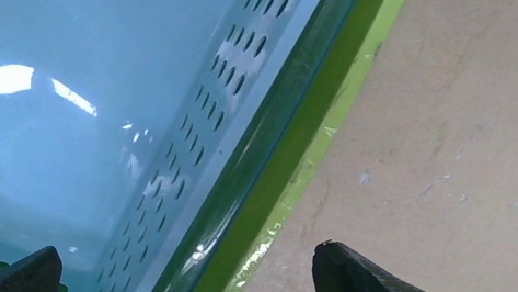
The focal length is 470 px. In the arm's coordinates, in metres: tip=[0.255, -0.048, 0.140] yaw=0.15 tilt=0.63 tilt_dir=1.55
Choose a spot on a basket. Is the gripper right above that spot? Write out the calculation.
Basket: at (16, 59)
Going straight down, the gripper lands at: (188, 225)
Error right in the picture ≈ -0.084 m
Error up in the picture ≈ 0.061 m
Picture right, in the arm's axes = (cos(yaw), sin(yaw)) = (cos(0.15), sin(0.15)) = (0.989, 0.149)
Picture up, in the arm's axes = (-sin(yaw), cos(yaw)) = (-0.149, 0.989)
Move = error right * picture right + error up * picture up = -0.084 * (0.989, 0.149) + 0.061 * (-0.149, 0.989) = (-0.092, 0.048) m
Target = tip + move = (0.255, -0.048) + (-0.092, 0.048) = (0.163, 0.000) m
Length of the move = sqrt((-0.092)^2 + 0.048^2) = 0.104 m
Lined up (within 0.02 m)? 0.104 >= 0.02, so no
